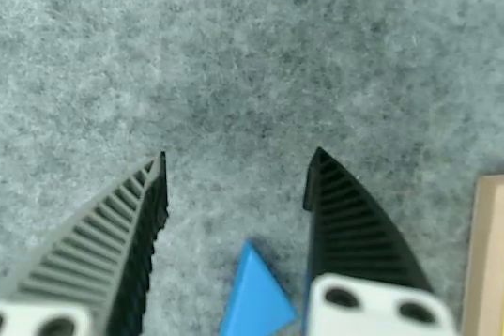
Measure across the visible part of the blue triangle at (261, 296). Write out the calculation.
Physical span ≈ 2.1 cm
Edge pixels: (233, 288), (292, 305)
Apparent span = √((292 - 233)² + (305 - 288)²) = 61 px
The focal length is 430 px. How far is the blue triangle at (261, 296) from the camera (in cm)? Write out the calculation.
Distance = focal length · physical span / apparent span = 430 · 2.1 / 61 = 14.8 cm
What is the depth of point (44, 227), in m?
0.14
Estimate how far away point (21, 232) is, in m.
0.14
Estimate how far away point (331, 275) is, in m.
0.08
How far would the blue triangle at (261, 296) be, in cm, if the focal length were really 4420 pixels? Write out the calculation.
Distance = focal length · physical span / apparent span = 4420 · 2.1 / 61 = 152.2 cm
